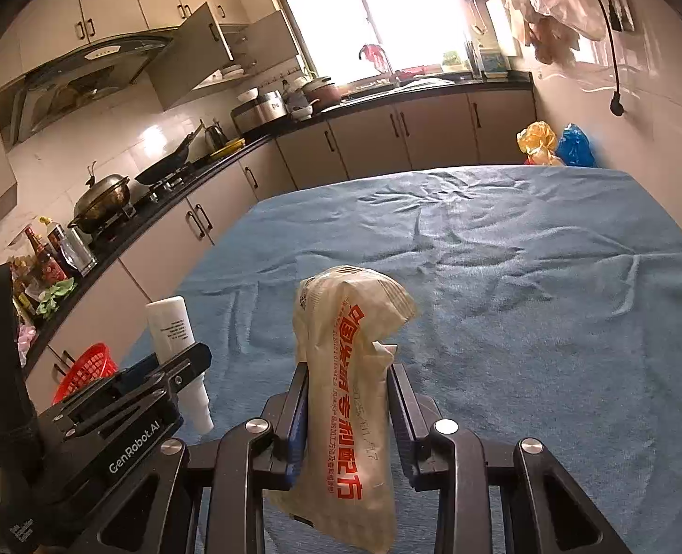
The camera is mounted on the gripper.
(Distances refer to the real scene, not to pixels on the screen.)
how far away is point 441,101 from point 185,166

51.3 inches

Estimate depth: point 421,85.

48.8 inches

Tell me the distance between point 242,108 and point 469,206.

65.3 inches

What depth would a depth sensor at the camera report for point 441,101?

45.3 inches

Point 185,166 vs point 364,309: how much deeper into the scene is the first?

44.3 inches

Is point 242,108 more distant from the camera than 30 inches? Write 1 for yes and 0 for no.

1

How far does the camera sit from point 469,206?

12.3 inches

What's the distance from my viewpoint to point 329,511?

3.0 inches

